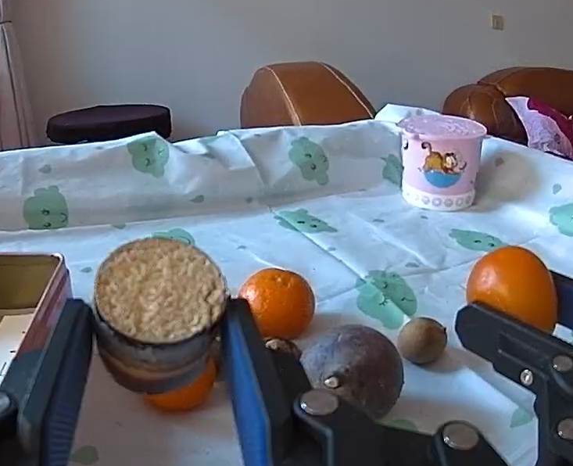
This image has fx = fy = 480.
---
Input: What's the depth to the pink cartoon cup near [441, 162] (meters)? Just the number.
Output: 0.47
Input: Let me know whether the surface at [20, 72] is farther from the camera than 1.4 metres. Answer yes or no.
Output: yes
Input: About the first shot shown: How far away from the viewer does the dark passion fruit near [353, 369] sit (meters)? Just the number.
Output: 0.20
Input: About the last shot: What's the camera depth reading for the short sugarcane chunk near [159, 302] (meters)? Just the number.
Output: 0.11
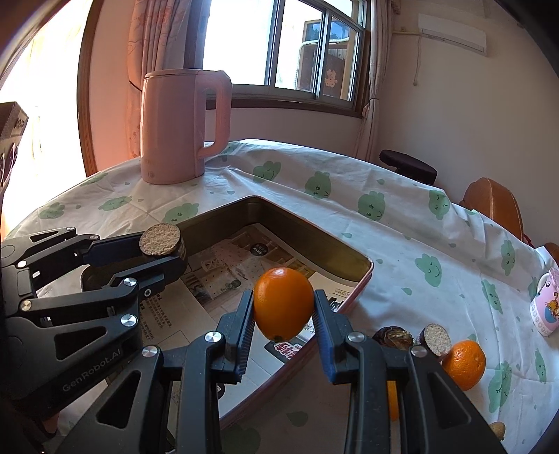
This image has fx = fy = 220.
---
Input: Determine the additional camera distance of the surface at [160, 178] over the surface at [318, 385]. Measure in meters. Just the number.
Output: 0.21
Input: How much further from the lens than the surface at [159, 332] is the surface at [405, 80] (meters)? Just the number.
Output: 1.40
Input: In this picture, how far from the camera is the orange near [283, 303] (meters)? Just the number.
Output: 0.10
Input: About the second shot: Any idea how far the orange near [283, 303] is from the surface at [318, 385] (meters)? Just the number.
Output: 0.08
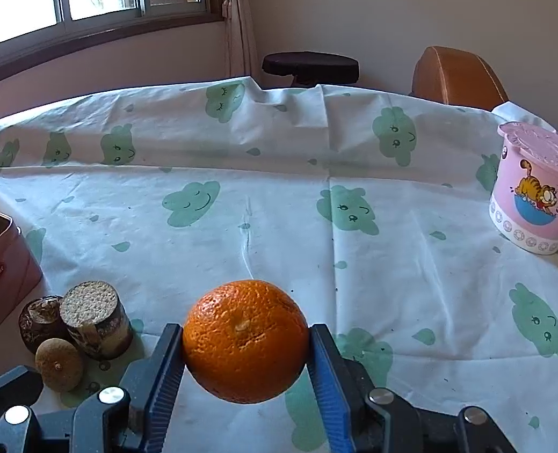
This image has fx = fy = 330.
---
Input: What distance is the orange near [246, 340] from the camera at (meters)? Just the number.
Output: 0.10
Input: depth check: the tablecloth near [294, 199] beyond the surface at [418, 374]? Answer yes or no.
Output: yes
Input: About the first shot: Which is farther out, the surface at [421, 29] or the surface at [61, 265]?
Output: surface at [421, 29]
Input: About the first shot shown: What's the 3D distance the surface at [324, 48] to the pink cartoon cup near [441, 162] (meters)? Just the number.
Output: 2.22
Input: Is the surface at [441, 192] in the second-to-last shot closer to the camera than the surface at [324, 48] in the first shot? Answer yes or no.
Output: yes
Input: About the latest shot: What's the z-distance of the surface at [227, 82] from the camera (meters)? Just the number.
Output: 0.34
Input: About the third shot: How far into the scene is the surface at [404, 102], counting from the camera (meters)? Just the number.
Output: 0.31
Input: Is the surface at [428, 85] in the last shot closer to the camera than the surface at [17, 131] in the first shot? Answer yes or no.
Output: yes
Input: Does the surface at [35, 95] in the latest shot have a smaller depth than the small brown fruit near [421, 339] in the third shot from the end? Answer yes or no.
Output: no
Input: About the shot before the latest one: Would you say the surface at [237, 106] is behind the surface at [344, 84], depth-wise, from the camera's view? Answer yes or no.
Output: no
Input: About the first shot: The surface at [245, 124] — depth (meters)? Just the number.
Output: 2.20
